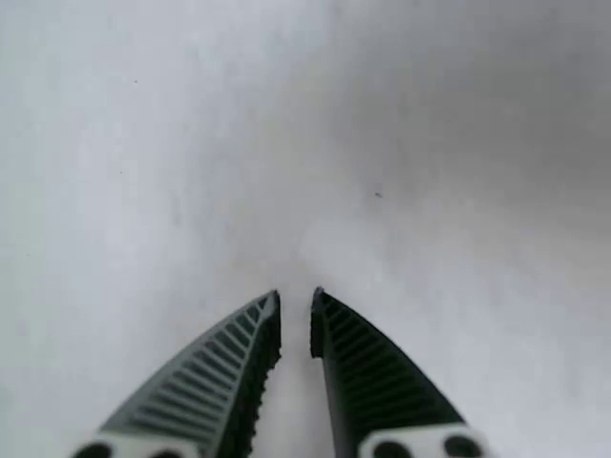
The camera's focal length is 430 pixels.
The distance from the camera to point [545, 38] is 11.6 centimetres.
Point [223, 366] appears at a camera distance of 9.7 centimetres.
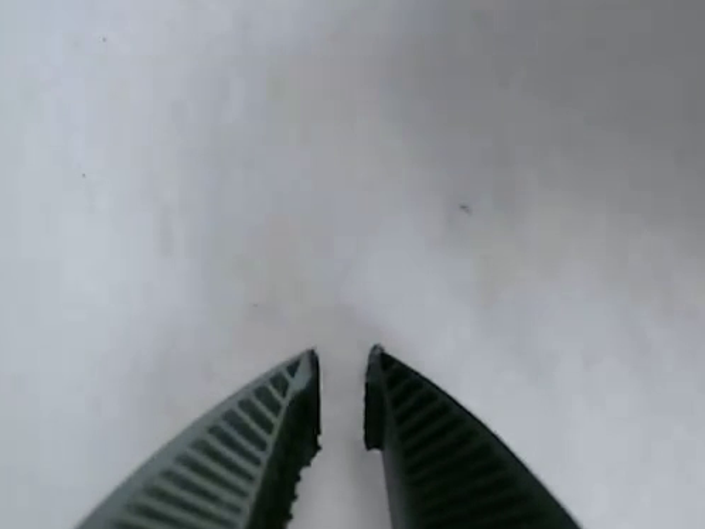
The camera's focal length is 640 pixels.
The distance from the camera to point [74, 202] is 18.7 centimetres.
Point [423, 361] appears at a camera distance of 13.6 centimetres.
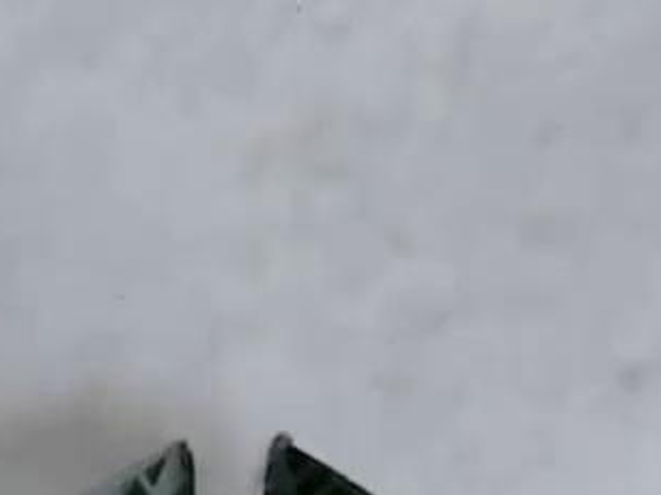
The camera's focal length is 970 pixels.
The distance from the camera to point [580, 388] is 14.0 centimetres.
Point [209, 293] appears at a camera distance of 14.6 centimetres.
